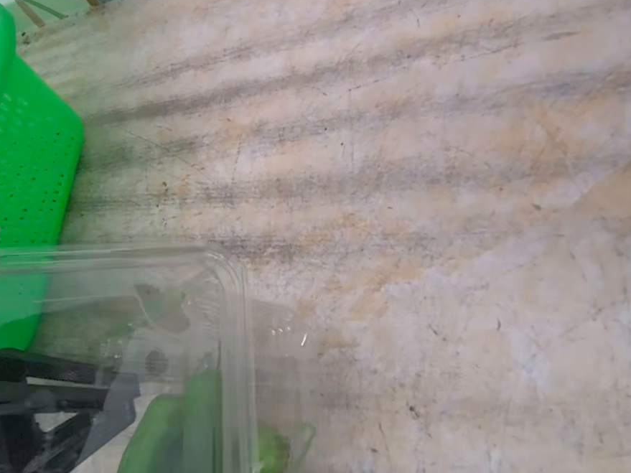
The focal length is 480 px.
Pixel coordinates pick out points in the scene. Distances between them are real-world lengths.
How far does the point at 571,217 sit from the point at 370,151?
0.357 feet

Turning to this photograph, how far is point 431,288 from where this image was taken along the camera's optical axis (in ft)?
0.790

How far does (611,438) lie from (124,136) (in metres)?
0.360

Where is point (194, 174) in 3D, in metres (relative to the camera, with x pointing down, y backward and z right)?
(-0.041, -0.335, -0.085)

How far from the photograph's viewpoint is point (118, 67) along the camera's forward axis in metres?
0.410

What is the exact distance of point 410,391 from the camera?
23.0 cm

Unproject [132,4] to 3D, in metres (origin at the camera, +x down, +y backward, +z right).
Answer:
(-0.192, -0.426, -0.163)

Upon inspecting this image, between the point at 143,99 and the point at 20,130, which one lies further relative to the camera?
the point at 143,99

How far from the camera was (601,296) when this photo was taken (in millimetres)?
209

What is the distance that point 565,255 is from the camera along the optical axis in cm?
21.9

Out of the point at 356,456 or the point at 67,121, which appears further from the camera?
the point at 67,121

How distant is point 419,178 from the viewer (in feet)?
0.858

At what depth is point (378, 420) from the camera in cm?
23.2

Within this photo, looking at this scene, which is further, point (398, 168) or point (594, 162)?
point (398, 168)

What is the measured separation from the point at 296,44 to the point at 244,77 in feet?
0.141

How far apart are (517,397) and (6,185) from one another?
0.333 m

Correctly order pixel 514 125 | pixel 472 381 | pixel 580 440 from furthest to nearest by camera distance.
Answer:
pixel 514 125 → pixel 472 381 → pixel 580 440

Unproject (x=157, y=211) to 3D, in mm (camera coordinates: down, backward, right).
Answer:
(-17, -341, -113)

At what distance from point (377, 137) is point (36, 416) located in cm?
21.8

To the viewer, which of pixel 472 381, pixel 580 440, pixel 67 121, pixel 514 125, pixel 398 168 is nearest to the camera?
pixel 580 440

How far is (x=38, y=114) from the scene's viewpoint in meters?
0.350

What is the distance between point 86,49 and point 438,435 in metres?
0.424

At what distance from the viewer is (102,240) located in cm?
35.6
